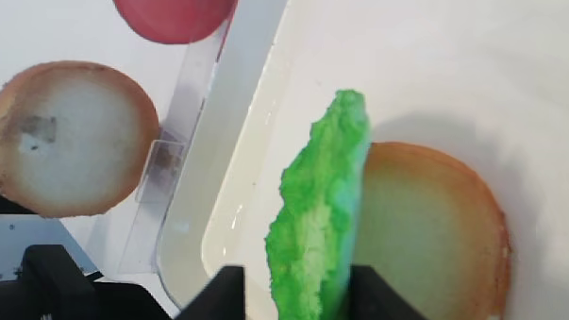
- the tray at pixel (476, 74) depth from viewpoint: 182 mm
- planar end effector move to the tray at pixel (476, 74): right: 71 mm, up: 48 mm
